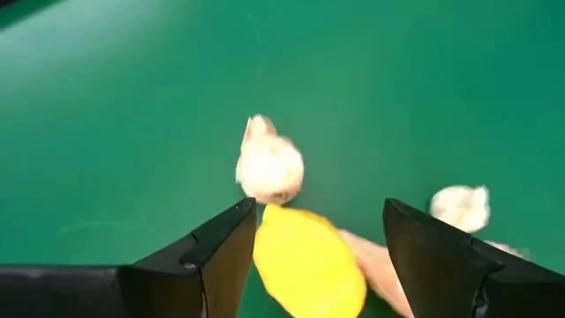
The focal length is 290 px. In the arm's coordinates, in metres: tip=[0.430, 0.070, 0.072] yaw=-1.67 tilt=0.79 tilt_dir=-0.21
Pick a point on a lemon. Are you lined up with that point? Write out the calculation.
Lemon: at (305, 266)
Going straight down, the gripper lands at: (295, 232)
Offset right in the picture ~ 0.004 m
Offset up in the picture ~ -0.016 m
Picture right, in the arm's axes = (cos(yaw), sin(yaw)) = (cos(-1.67), sin(-1.67)) = (-0.099, -0.995)
Picture up, in the arm's axes = (-sin(yaw), cos(yaw)) = (0.995, -0.099)
Move = offset right * picture right + offset up * picture up = 0.004 * (-0.099, -0.995) + (-0.016) * (0.995, -0.099) = (-0.016, -0.002) m
Target = tip + move = (0.430, 0.070) + (-0.016, -0.002) = (0.414, 0.068) m
Length of the move = sqrt((-0.016)**2 + (-0.002)**2) = 0.016 m
Lined up (within 0.02 m)? 0.016 < 0.02, so yes
